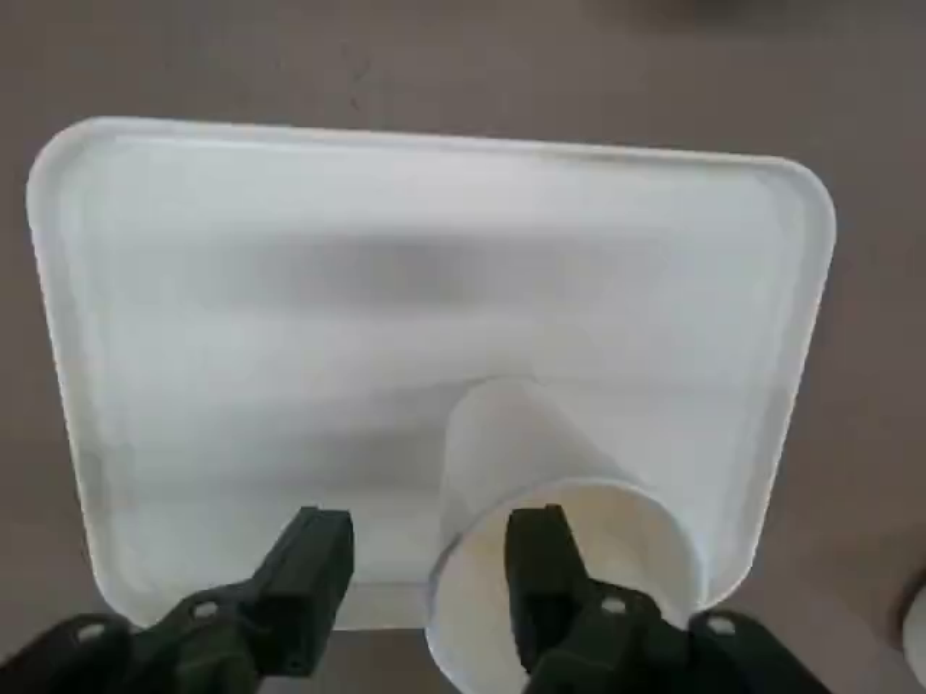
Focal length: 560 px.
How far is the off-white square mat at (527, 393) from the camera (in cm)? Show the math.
Physical size ~ 31.2 cm
Edge pixels: (58, 366), (790, 409)
Size in pixels = sqrt((790 - 58)**2 + (409 - 366)**2) = 733 px
Distance = focal length * physical size / size in pixels = 560 * 31.2 / 733 = 23.8 cm
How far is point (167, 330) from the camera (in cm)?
21.7
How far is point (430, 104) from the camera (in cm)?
20.6
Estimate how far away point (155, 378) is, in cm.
22.2
